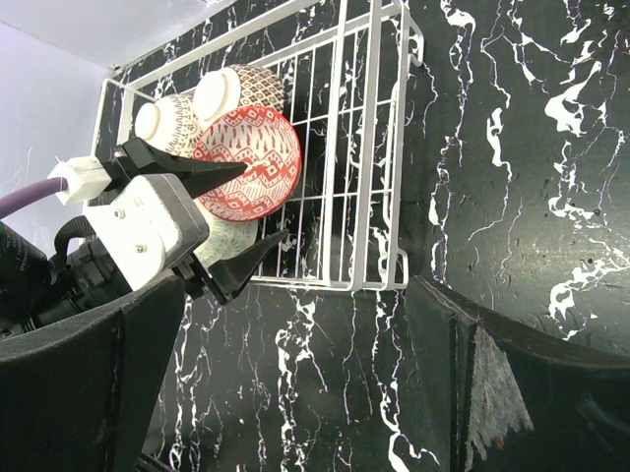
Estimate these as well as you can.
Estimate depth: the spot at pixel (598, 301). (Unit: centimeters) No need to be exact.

28 centimeters

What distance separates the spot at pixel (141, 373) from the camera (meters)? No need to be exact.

0.11 meters

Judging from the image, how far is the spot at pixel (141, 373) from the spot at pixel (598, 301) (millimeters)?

305 millimeters

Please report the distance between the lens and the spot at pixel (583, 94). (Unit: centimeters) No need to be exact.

30 centimeters

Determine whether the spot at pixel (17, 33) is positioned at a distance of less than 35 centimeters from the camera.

No

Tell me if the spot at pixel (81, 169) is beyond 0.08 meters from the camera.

Yes

